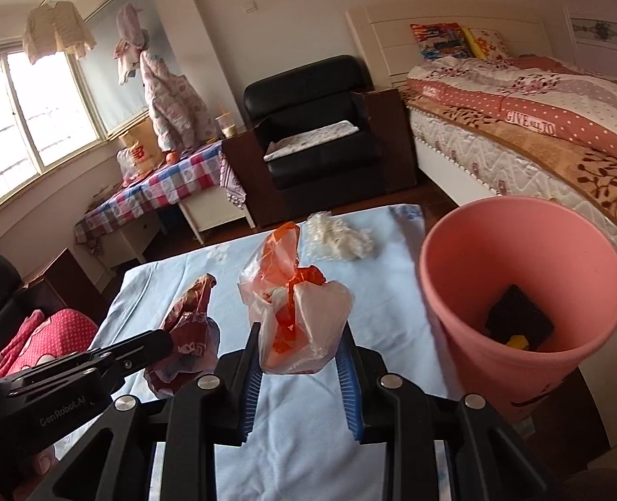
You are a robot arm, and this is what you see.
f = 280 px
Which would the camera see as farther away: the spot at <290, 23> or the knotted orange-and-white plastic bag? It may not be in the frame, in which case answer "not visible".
That would be the spot at <290, 23>.

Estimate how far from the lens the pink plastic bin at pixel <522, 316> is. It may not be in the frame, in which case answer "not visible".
The camera is 0.305m from the pink plastic bin at pixel <522, 316>.

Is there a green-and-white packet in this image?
no

